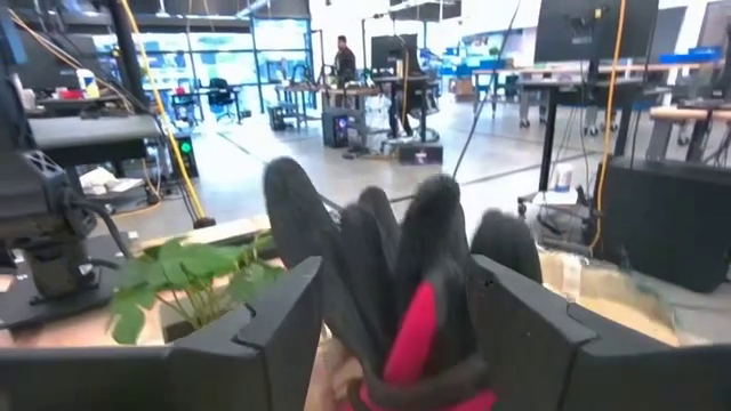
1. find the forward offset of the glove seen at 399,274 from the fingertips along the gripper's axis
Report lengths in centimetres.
5.3
